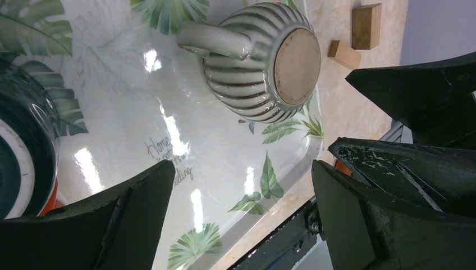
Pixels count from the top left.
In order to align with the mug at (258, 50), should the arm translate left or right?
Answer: Right.
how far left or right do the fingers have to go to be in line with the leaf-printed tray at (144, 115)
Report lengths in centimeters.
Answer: Left by 8.2 cm.
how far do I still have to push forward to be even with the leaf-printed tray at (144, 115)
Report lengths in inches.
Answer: 2.4 in.
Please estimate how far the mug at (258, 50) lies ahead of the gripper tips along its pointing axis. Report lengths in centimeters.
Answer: 7.6 cm.
